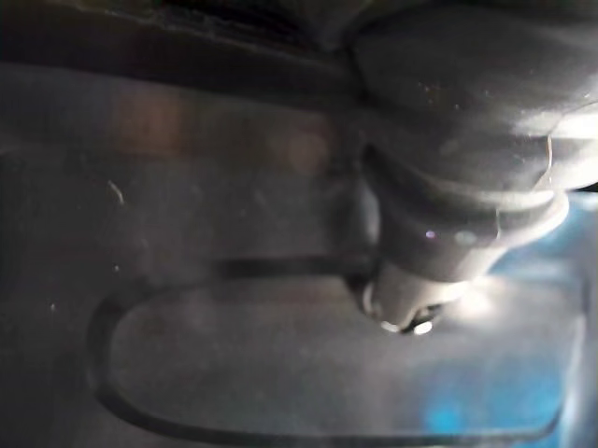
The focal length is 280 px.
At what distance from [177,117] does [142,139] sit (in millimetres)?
13

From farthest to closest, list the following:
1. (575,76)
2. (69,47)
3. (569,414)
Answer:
(569,414)
(69,47)
(575,76)

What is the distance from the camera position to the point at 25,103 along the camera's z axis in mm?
74

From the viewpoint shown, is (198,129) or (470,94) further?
(198,129)

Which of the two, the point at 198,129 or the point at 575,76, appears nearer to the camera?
the point at 575,76

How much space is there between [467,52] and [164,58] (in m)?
0.07

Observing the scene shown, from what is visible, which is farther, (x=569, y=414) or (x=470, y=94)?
(x=569, y=414)

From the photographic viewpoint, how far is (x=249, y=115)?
87 mm

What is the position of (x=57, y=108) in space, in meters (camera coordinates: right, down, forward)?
(-0.070, -0.035, 0.077)

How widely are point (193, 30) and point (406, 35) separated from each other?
0.05 metres

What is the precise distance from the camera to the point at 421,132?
61mm

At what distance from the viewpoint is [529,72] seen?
4.8 centimetres

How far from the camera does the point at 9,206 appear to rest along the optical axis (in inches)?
3.16

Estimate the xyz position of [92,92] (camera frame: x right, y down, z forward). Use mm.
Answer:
(-61, -40, 78)

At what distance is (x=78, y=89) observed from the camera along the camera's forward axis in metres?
0.08

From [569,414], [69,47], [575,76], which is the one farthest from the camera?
[569,414]

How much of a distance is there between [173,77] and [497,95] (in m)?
0.08

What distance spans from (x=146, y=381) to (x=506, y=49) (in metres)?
0.15

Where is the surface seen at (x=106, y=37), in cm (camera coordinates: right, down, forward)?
(-5.0, -4.8, 6.7)

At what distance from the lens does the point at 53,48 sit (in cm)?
6.8

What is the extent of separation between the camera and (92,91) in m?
0.08

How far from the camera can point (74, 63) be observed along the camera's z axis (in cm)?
7.3
